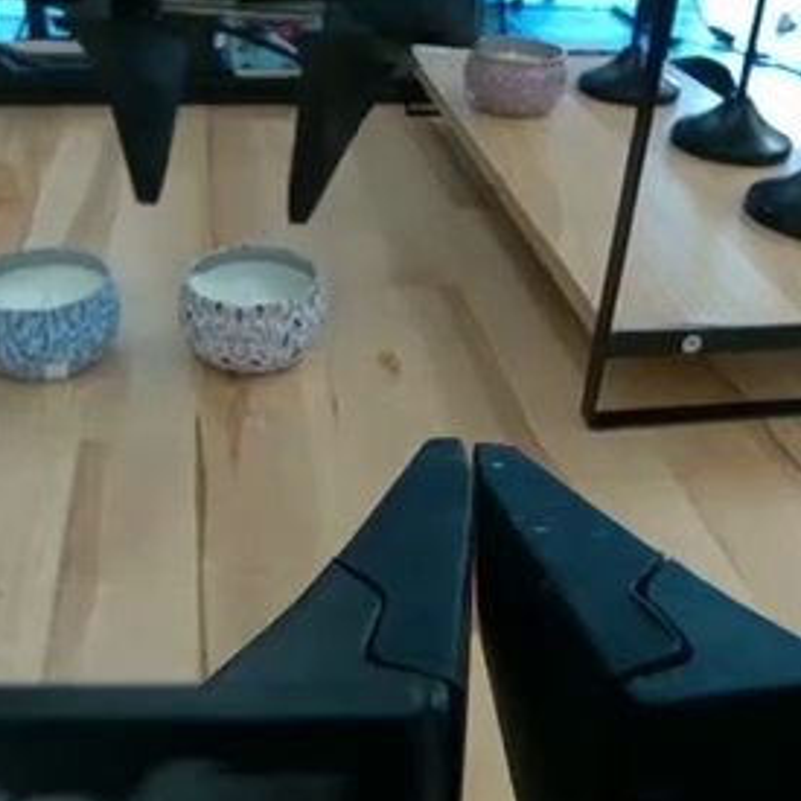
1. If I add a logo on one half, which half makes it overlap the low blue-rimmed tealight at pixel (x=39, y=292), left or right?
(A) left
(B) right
(A)
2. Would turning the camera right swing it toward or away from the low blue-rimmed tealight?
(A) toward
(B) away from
(B)
